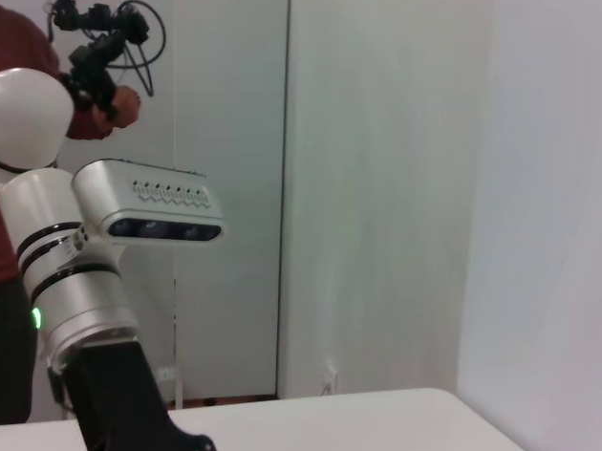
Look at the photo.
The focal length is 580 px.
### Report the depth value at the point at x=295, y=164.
2.12 m

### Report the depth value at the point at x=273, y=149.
2.24 m

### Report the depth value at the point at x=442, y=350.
1.18 m

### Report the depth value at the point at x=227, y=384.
2.40 m

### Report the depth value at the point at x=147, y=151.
2.17 m

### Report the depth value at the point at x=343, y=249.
1.69 m

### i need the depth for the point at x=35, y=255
0.50 m

